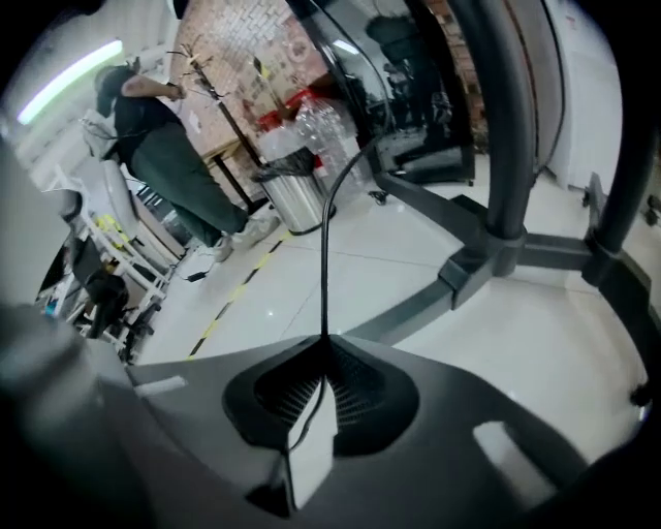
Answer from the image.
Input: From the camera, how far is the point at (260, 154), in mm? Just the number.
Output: 1273
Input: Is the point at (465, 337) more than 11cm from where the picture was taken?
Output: Yes
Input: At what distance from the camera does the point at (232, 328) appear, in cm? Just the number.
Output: 41.9
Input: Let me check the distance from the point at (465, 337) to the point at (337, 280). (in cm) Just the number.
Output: 28.2
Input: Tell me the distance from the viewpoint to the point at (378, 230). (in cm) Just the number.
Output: 43.8
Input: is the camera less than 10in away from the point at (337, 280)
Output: No
